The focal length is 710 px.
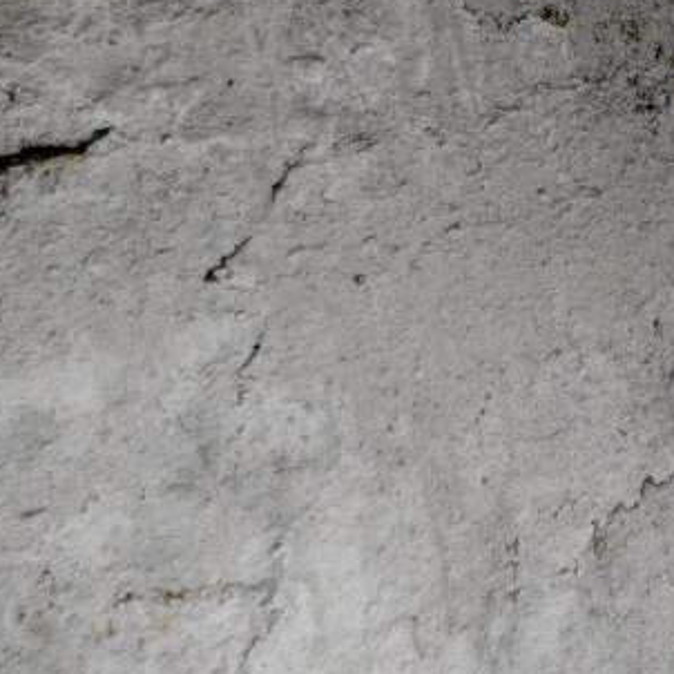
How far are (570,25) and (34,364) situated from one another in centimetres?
259

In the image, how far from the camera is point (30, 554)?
255 cm

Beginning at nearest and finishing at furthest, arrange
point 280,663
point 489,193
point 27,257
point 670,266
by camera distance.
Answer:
point 27,257 → point 280,663 → point 489,193 → point 670,266

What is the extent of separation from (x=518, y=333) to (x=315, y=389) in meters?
0.88

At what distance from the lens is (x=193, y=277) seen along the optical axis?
2657 mm

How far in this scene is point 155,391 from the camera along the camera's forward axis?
2.63 metres

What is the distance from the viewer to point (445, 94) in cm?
289

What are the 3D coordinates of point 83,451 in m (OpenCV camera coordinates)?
(-0.80, 0.34, 2.58)

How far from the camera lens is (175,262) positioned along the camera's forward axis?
104 inches

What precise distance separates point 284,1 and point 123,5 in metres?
0.59

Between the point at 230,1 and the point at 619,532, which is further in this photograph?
the point at 619,532

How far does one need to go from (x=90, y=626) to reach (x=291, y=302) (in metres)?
1.19

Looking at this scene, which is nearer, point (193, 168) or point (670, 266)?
point (193, 168)

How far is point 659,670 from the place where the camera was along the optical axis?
10.2ft

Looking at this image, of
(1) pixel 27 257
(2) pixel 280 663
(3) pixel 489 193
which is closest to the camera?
(1) pixel 27 257

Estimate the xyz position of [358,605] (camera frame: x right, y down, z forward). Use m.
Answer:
(0.11, 0.94, 2.80)

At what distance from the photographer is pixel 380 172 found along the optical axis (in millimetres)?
2820

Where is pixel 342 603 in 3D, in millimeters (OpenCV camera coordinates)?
(50, 929, 2790)

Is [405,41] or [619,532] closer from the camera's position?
[405,41]

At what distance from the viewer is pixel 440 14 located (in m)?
2.88

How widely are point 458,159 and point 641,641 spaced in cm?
217

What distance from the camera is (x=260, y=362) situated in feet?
8.91

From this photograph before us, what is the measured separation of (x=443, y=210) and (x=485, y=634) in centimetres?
166
